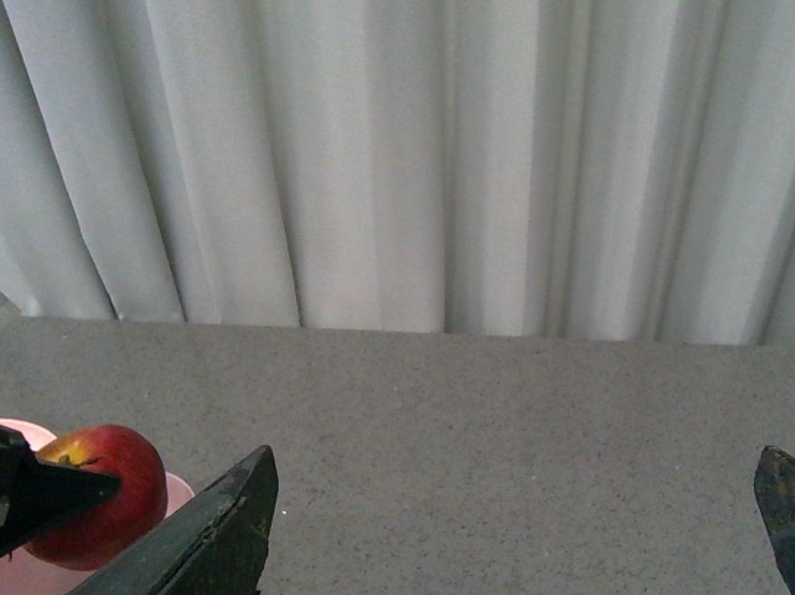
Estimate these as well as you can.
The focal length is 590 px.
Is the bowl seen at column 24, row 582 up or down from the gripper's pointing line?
down
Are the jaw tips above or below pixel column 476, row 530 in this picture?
above
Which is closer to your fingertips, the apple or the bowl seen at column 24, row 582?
the apple
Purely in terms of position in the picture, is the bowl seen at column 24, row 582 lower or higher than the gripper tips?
lower
